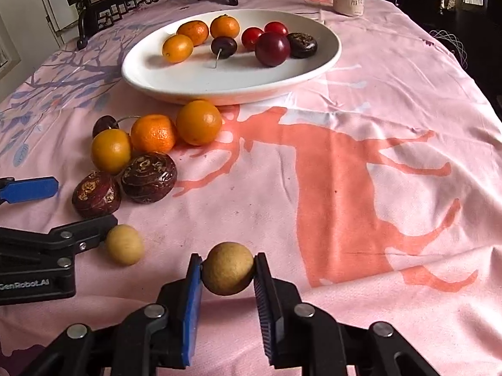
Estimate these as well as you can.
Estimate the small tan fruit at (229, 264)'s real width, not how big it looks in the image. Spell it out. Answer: Twenty-two millimetres.
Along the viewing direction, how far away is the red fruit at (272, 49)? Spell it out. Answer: Two hundred forty-three millimetres.
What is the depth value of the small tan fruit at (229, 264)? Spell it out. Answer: One hundred nine millimetres.
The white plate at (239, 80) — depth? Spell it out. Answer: Two hundred fifty-five millimetres.
